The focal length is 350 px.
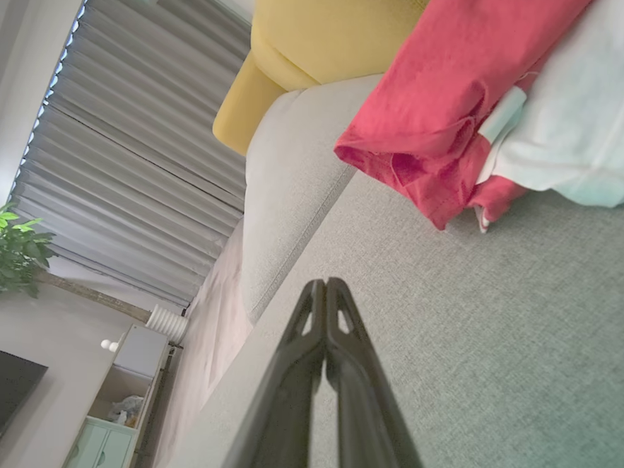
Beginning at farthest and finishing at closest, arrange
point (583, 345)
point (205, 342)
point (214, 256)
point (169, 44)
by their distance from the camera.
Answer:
point (214, 256), point (169, 44), point (205, 342), point (583, 345)

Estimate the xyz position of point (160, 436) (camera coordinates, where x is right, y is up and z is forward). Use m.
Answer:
(-1.028, -1.366, 2.253)

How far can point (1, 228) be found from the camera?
2.889 m

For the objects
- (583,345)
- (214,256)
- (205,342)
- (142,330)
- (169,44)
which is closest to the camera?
(583,345)

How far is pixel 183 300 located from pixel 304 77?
324.5 centimetres

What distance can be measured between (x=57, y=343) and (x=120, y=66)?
96.93 inches

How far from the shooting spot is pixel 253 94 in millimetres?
2656

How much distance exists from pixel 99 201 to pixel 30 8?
1.663 m

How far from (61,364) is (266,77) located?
2703mm

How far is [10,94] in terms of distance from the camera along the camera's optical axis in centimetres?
313.5

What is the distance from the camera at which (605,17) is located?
0.484 feet

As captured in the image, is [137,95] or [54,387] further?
[137,95]

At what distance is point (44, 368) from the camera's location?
2481 mm

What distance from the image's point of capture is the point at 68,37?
121.38 inches

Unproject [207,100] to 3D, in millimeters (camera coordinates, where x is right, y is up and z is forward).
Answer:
(-993, 1264, 3438)

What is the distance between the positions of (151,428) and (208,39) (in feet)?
10.967

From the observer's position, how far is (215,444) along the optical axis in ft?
1.134

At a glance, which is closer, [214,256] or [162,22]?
[162,22]

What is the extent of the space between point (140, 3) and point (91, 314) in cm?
280.1

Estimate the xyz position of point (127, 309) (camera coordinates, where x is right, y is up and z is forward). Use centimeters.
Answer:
(-174.9, -71.5, 328.7)

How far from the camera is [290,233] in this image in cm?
64.1

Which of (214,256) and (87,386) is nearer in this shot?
(87,386)

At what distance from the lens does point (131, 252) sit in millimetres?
3816
